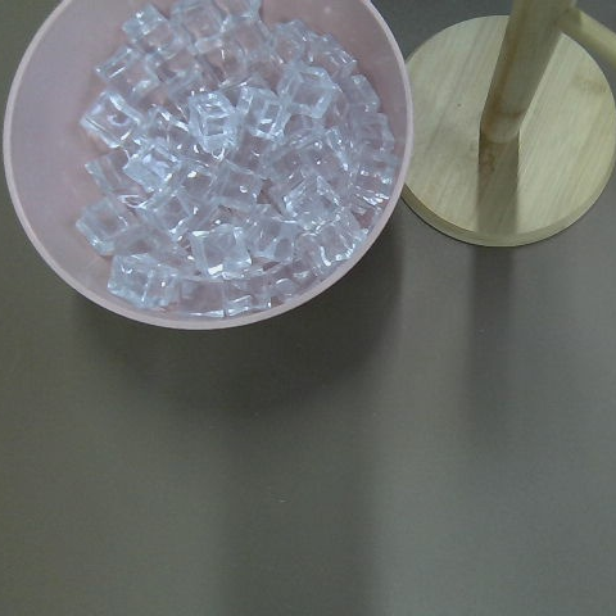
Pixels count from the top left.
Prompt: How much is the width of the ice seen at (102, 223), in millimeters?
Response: approximately 25 mm

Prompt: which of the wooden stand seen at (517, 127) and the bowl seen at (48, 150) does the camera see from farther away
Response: the wooden stand

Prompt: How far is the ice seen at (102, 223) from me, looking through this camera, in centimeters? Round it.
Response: approximately 32 cm

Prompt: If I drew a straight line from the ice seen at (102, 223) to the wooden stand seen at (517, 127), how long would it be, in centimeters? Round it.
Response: approximately 24 cm

